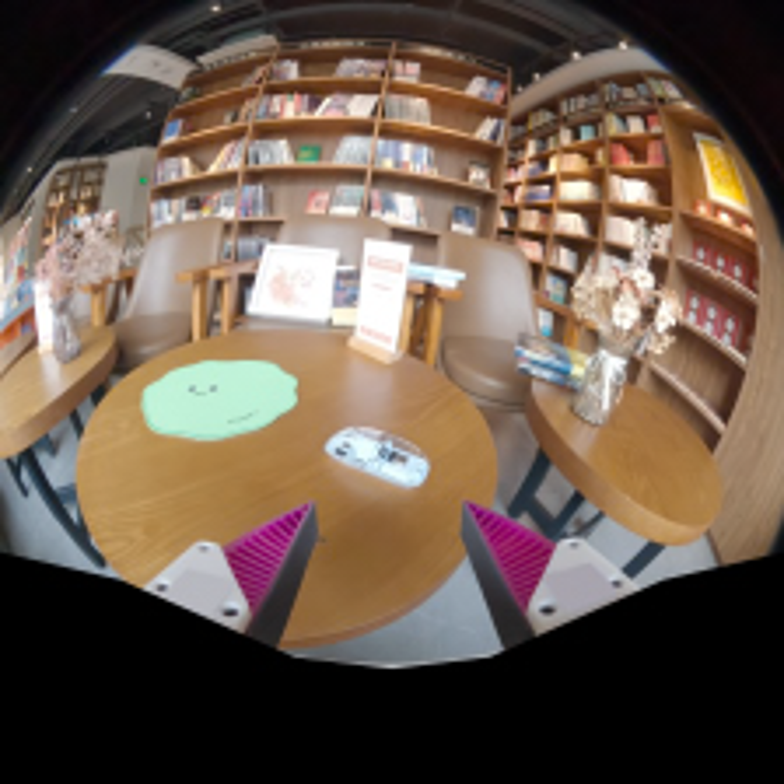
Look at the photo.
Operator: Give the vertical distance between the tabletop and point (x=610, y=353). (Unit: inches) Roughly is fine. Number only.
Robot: 5
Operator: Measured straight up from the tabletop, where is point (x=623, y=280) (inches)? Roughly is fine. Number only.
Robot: 10
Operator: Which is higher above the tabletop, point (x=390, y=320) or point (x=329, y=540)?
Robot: point (x=390, y=320)
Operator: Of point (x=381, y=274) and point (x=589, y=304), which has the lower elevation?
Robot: point (x=381, y=274)
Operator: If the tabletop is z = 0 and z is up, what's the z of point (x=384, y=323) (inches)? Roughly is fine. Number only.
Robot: 3
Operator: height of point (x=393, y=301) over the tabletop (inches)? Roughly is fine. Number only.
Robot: 4
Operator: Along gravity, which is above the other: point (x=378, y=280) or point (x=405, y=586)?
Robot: point (x=378, y=280)
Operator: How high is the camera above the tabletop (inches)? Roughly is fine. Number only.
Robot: 9
